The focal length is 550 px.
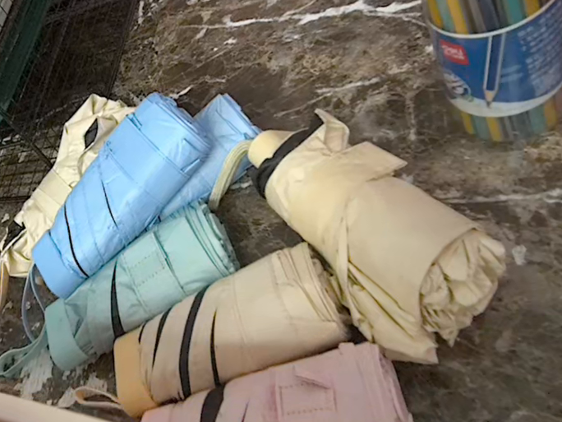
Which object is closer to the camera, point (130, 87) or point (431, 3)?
point (431, 3)

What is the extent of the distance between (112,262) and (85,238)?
0.091 feet

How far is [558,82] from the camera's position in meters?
0.367

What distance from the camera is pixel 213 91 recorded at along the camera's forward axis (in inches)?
20.36

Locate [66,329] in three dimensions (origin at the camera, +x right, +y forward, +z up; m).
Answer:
(-0.165, 0.409, -0.087)

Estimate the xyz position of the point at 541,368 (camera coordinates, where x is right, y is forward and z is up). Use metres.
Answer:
(0.124, 0.341, -0.072)

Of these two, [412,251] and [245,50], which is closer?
[412,251]

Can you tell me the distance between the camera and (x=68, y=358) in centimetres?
40.5

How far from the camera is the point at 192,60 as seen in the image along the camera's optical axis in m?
0.547

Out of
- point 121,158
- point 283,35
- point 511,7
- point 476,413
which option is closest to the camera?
point 511,7

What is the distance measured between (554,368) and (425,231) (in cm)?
8.6

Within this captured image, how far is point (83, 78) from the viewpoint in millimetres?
598

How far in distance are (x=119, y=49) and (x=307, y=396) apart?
1.410ft

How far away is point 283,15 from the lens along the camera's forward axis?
1.741 ft

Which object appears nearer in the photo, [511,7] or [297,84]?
[511,7]

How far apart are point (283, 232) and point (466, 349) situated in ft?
0.430

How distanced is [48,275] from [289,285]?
19.2 cm

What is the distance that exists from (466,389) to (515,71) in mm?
162

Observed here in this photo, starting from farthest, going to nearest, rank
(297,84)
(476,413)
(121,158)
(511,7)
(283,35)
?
1. (283,35)
2. (297,84)
3. (121,158)
4. (476,413)
5. (511,7)

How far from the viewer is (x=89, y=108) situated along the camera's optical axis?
1.524 ft

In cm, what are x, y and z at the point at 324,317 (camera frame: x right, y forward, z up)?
(2.1, 35.2, -5.7)

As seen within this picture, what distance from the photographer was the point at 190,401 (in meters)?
0.354

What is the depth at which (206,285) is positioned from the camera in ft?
1.282
